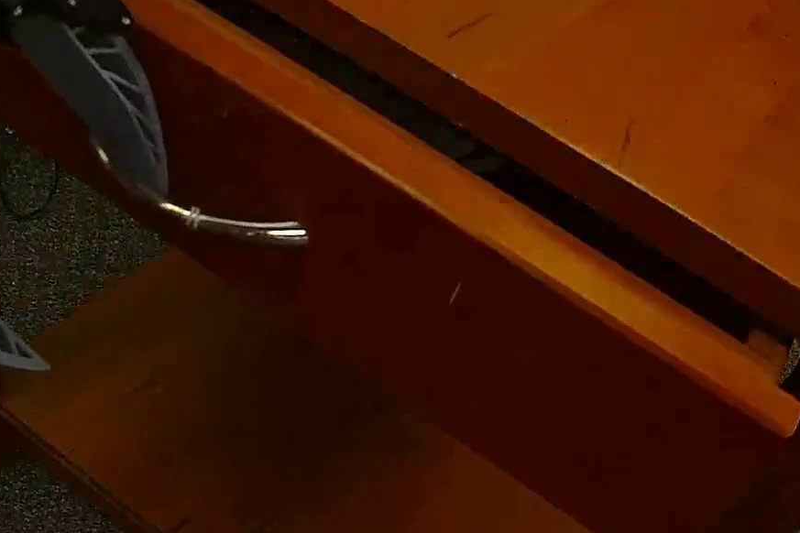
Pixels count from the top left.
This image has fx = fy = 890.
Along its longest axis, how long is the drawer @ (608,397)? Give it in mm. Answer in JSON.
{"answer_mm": 256}
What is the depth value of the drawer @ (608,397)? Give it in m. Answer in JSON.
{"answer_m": 0.312}
